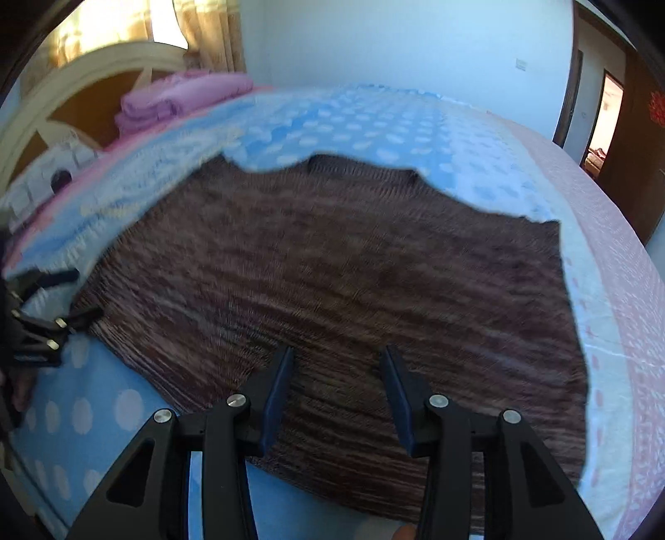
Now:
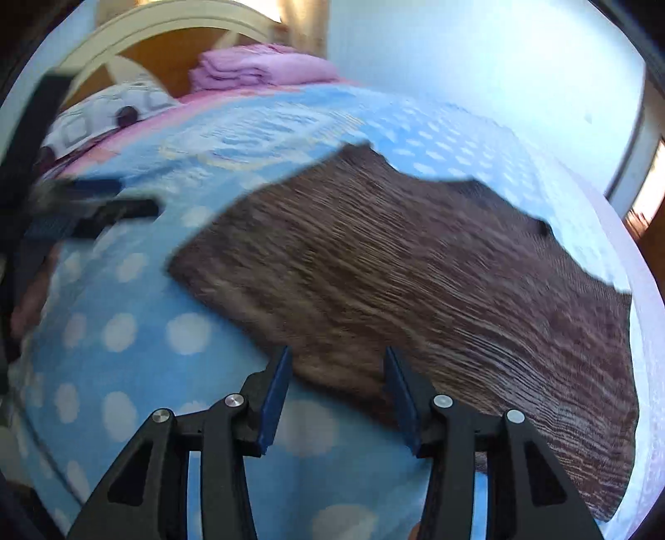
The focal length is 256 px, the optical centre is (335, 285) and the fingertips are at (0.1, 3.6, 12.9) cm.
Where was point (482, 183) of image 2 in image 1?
[333, 155]
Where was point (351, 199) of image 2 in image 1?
[188, 215]
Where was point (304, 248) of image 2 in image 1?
[143, 274]
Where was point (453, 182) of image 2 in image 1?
[295, 165]
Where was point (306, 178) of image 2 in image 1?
[158, 209]
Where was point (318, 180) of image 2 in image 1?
[167, 208]
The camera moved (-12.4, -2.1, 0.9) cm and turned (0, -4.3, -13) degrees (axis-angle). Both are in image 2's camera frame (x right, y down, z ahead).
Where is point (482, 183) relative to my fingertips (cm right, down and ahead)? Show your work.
Match in image 1: (333, 155)
Lens distortion: too large to triangulate
Depth ≈ 24.8 cm
Right of the camera ≈ 17.4 cm
Down from the camera ≈ -12.0 cm
From the fingertips = (right, down, depth) - fingertips = (17.4, -12.0, 24.8) - (0.1, 3.6, 12.9) = (17.3, -15.6, 11.9) cm
If I closed now, would that point be between the fingertips? no
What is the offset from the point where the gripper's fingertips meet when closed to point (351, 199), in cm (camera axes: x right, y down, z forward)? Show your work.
Match in image 1: (188, 215)
Lens distortion: too large to triangulate
Depth ≈ 21.4 cm
Right of the camera ≈ 1.4 cm
Down from the camera ≈ -7.5 cm
From the fingertips = (right, down, depth) - fingertips = (1.4, -7.5, 21.4) - (0.1, 3.6, 12.9) = (1.3, -11.1, 8.5) cm
If I closed now, would that point be between the fingertips? no
